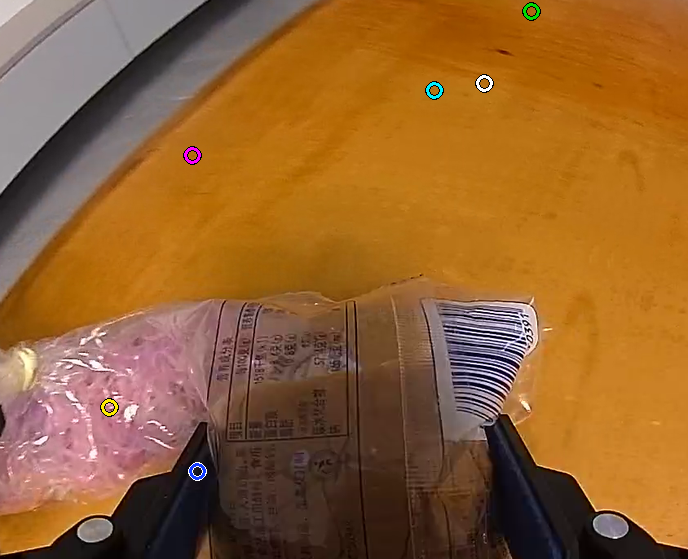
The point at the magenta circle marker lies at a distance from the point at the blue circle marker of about 24.8 cm.
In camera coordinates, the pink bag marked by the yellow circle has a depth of 12.3 cm.
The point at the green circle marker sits 34.6 cm from the camera.
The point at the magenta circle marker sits 29.6 cm from the camera.
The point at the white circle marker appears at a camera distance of 29.4 cm.
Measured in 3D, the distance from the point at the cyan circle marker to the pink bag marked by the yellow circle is 26.1 cm.
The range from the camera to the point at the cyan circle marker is 29.6 cm.
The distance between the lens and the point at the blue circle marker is 8.6 cm.
